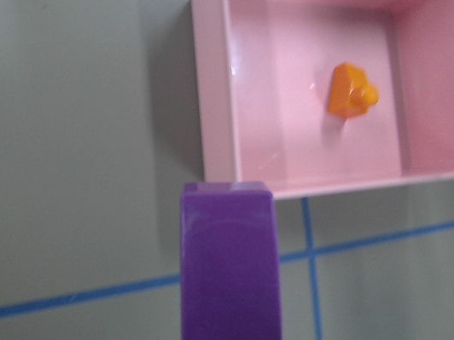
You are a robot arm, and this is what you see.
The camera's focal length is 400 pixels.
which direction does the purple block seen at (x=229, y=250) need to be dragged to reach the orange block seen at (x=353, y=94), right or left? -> Right
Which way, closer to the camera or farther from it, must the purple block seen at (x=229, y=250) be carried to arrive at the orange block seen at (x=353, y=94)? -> Farther
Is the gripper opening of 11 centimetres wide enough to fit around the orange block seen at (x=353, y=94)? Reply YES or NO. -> YES
